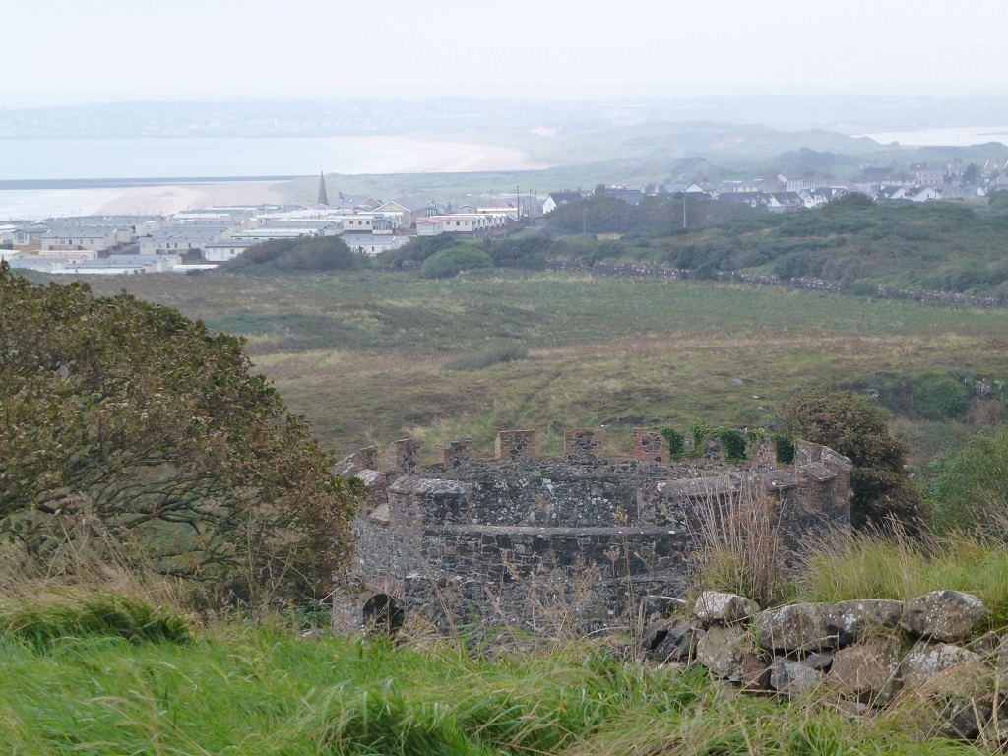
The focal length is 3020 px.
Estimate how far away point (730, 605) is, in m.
12.609
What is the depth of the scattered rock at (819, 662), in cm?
1244.4
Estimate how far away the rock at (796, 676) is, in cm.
1231.9
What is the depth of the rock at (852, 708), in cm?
1380.0
